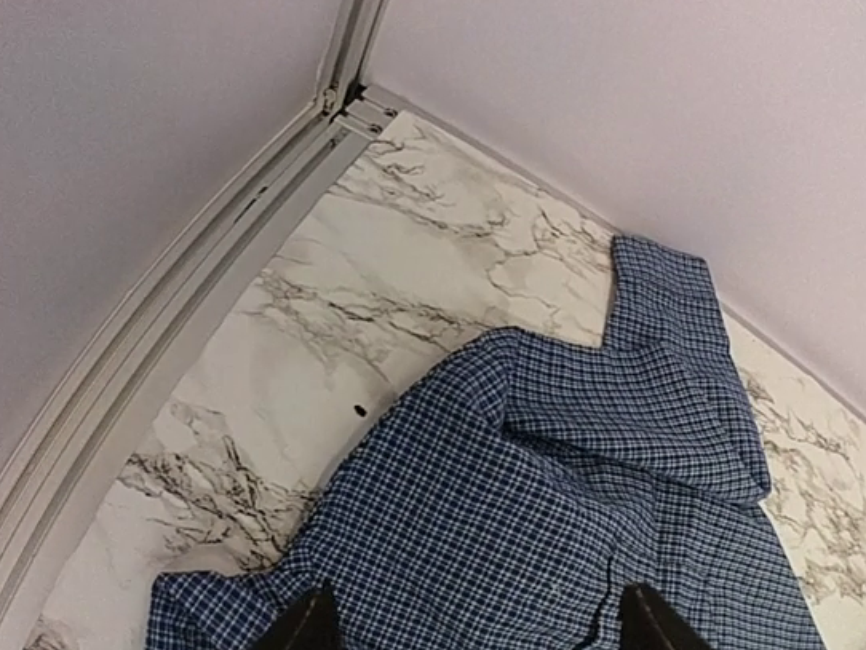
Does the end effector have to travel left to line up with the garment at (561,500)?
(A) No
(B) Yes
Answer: (A)
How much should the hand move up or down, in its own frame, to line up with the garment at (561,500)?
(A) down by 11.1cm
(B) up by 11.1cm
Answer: (A)
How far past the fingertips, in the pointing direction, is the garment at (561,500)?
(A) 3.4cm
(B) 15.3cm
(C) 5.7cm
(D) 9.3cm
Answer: (B)
